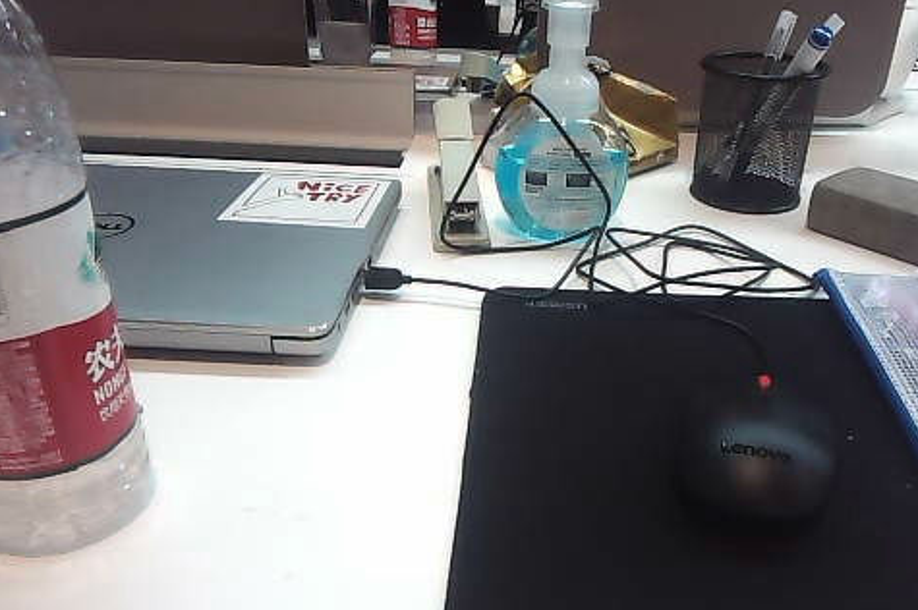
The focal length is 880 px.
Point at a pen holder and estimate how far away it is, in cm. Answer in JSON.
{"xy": [756, 128], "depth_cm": 62.9}
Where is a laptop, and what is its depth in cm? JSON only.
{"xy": [232, 244], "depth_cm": 51.0}
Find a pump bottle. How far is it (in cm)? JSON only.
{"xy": [563, 159], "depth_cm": 55.5}
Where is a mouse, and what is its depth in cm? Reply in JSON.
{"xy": [756, 448], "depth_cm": 33.4}
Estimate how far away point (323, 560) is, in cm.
32.1
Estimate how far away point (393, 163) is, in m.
0.71
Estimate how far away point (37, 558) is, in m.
0.32
